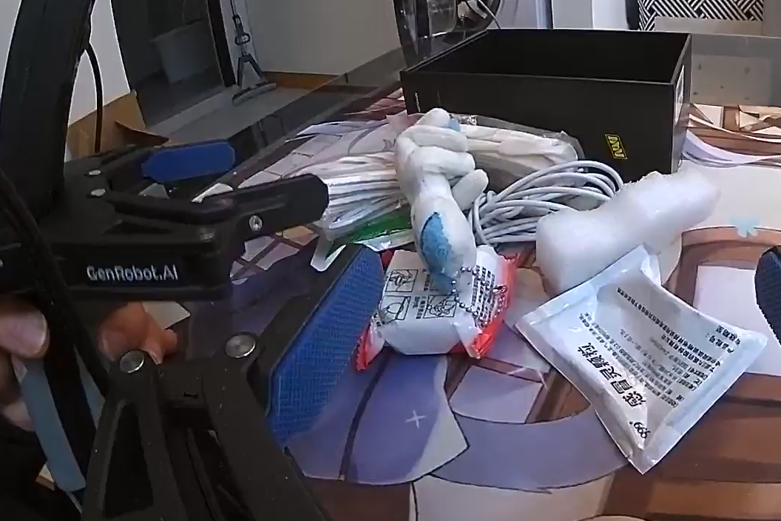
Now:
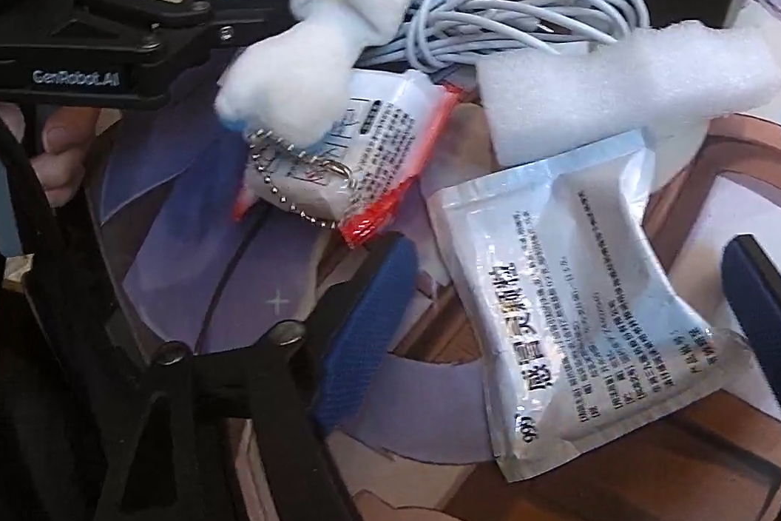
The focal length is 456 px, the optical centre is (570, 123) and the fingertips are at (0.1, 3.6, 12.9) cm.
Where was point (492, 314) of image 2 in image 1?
[590, 371]
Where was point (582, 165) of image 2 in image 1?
[611, 278]
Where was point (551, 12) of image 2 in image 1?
[566, 188]
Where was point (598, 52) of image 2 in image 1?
[603, 205]
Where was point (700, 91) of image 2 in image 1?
[671, 209]
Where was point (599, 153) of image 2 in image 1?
[620, 268]
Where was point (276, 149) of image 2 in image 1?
[401, 303]
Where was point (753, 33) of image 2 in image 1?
[692, 171]
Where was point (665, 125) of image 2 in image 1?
[655, 241]
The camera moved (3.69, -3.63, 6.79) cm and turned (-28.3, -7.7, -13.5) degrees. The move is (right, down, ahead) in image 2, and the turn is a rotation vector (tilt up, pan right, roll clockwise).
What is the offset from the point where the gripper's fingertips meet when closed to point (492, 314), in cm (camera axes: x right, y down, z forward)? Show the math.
Match in image 1: (590, 371)
Lens distortion: too large to triangulate
Estimated depth ≈ 10.8 cm
Right of the camera ≈ -2.0 cm
Down from the camera ≈ 4.9 cm
Offset = (right, down, depth) - fingertips = (-2.0, 4.9, 10.8) - (0.1, 3.6, 12.9) = (-2.1, 1.3, -2.1) cm
Between the fingers? maybe
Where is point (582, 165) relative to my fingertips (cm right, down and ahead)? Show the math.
Match in image 1: (611, 278)
Lens distortion: too large to triangulate
Estimated depth ≈ 12.7 cm
Right of the camera = (x - centre x) * depth / focal length = (582 - 570) * 12.7 / 456 = 0.3 cm
Down from the camera = (y - centre y) * depth / focal length = (165 - 123) * 12.7 / 456 = 1.2 cm
Offset = (right, down, depth) - fingertips = (0.3, 1.2, 12.7) - (0.1, 3.6, 12.9) = (0.2, -2.4, -0.2) cm
Between the fingers? no
